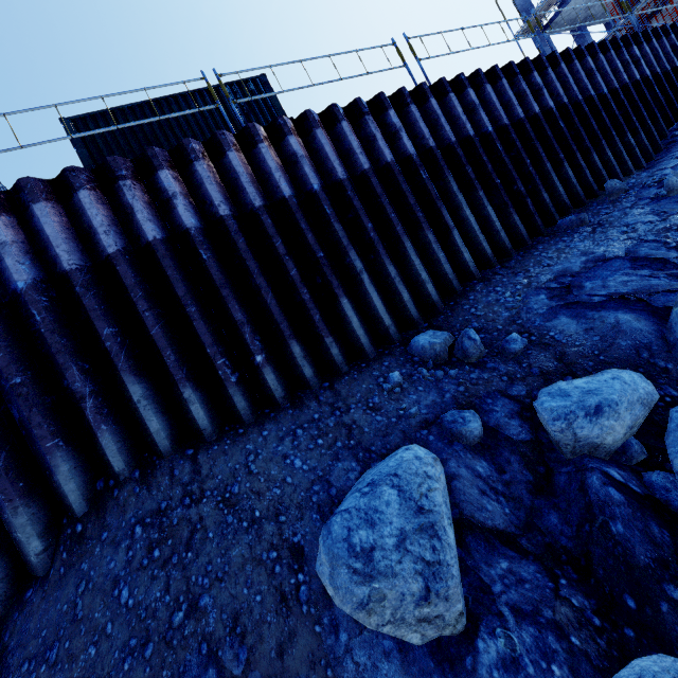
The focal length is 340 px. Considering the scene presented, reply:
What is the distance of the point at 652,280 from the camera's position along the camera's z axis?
4.34 meters

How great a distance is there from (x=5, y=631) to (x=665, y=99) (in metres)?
16.0

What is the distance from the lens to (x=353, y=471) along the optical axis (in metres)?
3.59

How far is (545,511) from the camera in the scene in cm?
290

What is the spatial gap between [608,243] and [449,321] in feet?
9.40

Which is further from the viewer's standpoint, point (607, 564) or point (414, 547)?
point (607, 564)

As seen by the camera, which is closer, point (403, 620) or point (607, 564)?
point (403, 620)

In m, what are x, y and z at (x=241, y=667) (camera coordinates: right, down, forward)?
(-0.74, 2.48, 2.56)

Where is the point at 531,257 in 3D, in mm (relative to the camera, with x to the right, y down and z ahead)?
(3405, -1435, 6004)

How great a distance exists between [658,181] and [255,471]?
834 cm

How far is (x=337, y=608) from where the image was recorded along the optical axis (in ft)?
8.84

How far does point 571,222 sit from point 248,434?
266 inches

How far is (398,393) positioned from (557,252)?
3.98 metres

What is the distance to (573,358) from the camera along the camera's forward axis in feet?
12.6

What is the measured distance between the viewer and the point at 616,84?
8.20 metres

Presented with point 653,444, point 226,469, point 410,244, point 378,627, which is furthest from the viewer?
point 410,244

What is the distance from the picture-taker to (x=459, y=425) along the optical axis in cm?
352

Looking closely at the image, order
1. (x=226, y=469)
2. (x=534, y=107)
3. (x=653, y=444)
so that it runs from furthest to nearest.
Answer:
1. (x=534, y=107)
2. (x=226, y=469)
3. (x=653, y=444)

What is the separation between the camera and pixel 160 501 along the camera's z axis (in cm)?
372

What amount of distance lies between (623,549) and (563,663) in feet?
2.79

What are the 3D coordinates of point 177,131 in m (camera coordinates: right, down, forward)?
(-4.75, -6.09, 9.96)

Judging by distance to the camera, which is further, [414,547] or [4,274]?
[4,274]

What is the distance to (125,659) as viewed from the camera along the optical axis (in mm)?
2809
